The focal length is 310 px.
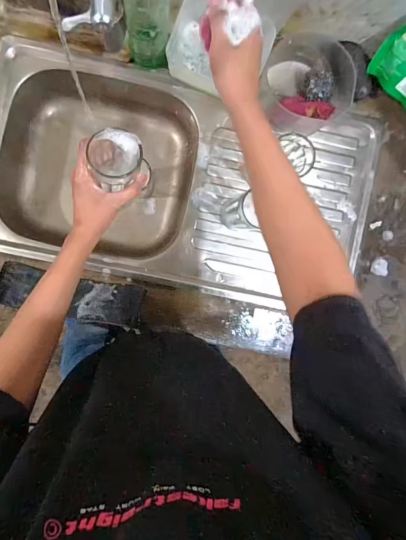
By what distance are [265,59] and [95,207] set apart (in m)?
0.380

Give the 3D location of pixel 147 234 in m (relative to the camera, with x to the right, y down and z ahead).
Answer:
(-0.131, -0.087, 0.684)

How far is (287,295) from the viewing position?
36.0 centimetres

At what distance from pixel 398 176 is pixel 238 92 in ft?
1.514

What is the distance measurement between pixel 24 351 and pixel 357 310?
36.4 centimetres

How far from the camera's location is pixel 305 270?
0.344 meters

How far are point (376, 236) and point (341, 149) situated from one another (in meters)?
0.186

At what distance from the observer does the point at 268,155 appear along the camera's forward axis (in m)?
0.347

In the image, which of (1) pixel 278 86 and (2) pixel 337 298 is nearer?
(2) pixel 337 298

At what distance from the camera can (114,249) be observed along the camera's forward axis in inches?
26.42

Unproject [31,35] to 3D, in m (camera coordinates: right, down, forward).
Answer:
(-0.322, -0.443, 0.499)

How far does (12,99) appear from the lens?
509 mm

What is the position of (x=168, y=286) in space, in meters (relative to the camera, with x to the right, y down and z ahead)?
(-0.072, 0.026, 0.596)

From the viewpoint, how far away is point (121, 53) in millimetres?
525

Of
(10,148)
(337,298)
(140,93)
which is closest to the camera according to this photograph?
(337,298)

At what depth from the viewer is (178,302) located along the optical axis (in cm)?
60.4

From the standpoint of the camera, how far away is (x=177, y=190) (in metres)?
0.685

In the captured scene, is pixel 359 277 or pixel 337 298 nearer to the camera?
pixel 337 298

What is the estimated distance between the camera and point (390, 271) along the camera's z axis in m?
0.682

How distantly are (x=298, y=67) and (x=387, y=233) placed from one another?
36.7 cm

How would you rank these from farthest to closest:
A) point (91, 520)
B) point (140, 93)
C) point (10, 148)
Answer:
point (140, 93) > point (10, 148) > point (91, 520)

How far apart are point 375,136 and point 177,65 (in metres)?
0.404
